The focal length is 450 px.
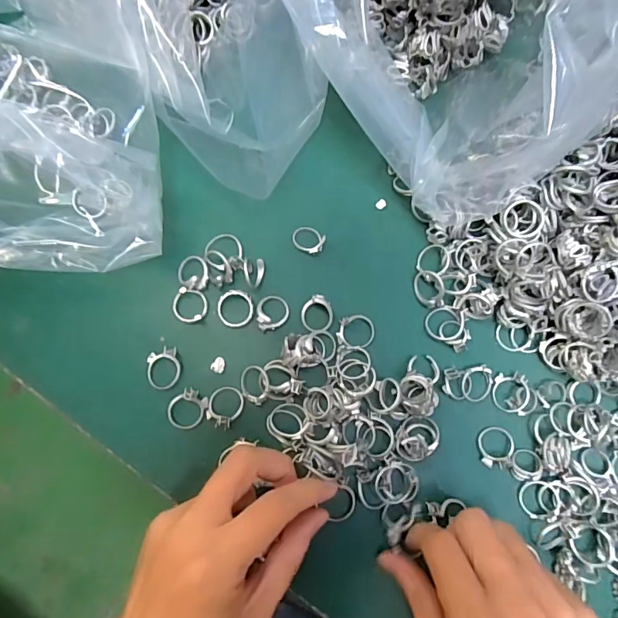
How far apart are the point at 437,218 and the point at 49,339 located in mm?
244

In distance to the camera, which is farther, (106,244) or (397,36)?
(397,36)

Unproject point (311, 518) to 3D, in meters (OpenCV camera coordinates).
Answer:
(0.001, 0.104, 0.224)

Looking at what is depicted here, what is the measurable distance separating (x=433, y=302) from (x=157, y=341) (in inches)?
6.67

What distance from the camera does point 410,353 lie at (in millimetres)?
278

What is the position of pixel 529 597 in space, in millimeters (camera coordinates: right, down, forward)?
(95, 125, 195)

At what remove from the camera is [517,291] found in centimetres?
27.8

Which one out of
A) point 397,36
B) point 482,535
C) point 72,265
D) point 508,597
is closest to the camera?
point 508,597

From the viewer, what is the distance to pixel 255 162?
0.272 meters

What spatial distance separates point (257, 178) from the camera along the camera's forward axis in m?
0.272

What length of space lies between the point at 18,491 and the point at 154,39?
99.1 centimetres

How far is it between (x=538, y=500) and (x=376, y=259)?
6.77 inches

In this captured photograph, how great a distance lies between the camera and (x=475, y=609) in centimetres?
19.2

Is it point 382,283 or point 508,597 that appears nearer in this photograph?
point 508,597

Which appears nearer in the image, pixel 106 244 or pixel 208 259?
pixel 106 244

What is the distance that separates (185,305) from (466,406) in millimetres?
181

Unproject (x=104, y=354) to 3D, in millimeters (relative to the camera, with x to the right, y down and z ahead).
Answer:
(-123, 27, 271)

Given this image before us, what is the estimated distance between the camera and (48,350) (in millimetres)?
270

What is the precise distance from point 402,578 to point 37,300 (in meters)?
0.262

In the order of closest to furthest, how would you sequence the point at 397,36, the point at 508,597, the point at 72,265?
the point at 508,597 → the point at 72,265 → the point at 397,36

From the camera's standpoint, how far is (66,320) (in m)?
0.272

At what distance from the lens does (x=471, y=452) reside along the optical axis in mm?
268

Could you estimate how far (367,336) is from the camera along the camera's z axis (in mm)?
279
